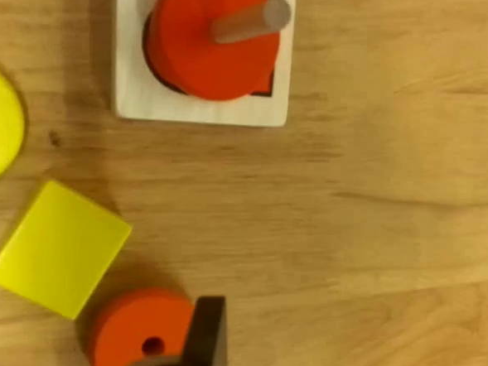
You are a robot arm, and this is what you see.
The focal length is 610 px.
> From the camera's view, which side of the orange disc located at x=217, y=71 faces away from the yellow cube located at x=70, y=234, right or left, so a sideways reach there won't hit the yellow cube located at x=70, y=234?
right
> If the orange disc drifted to the right in the image, would it gain clearance from the yellow cube located at x=70, y=234?
yes
